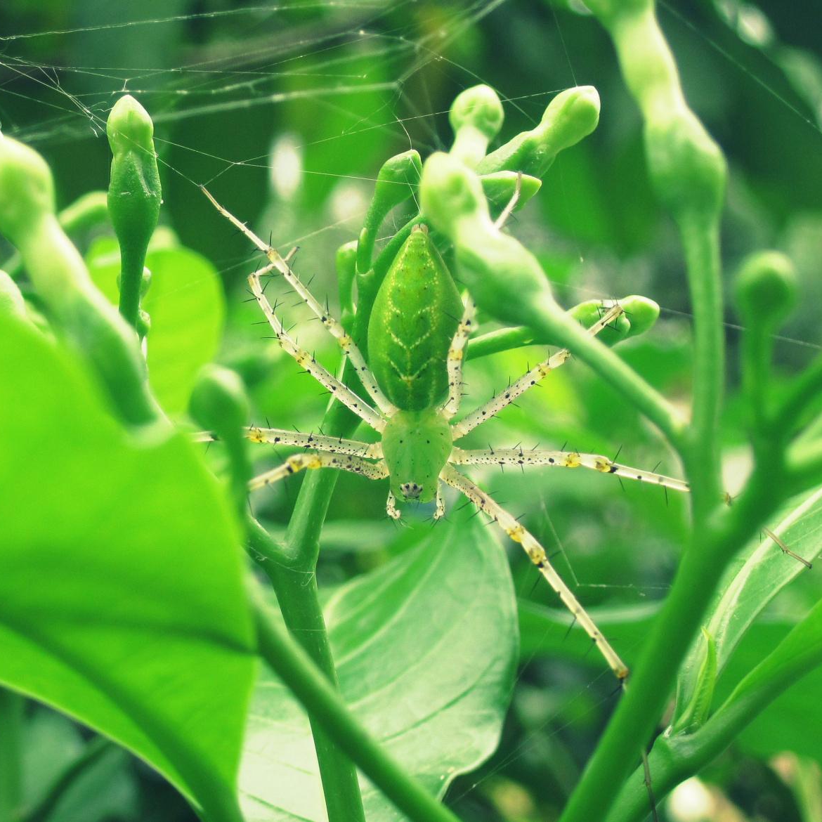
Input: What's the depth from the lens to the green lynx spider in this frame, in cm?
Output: 7.3 cm.
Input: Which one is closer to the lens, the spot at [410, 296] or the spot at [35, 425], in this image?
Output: The spot at [35, 425] is nearer the lens.
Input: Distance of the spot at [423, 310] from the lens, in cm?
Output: Looks like 6.5 cm.
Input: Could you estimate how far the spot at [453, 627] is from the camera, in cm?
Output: Looks like 7.7 cm.
